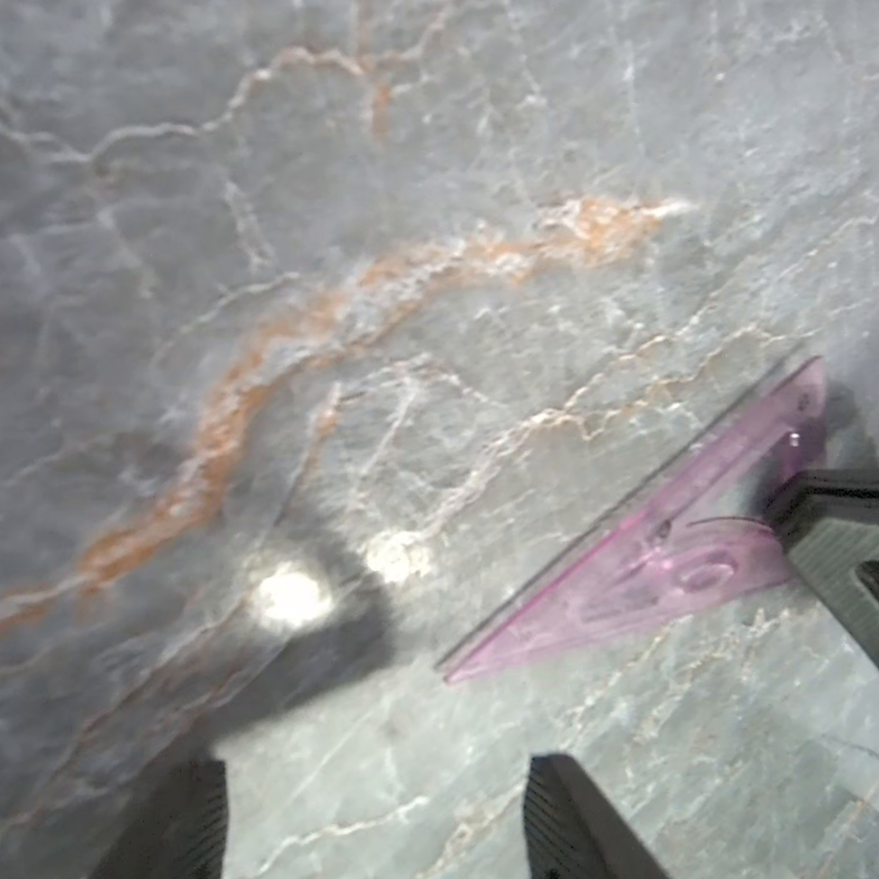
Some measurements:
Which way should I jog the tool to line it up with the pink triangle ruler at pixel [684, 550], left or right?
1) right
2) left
1) right
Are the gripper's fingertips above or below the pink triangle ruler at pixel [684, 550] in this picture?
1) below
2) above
1) below
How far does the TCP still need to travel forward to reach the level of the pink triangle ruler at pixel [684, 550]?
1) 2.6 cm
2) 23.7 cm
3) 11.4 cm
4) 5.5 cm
4) 5.5 cm
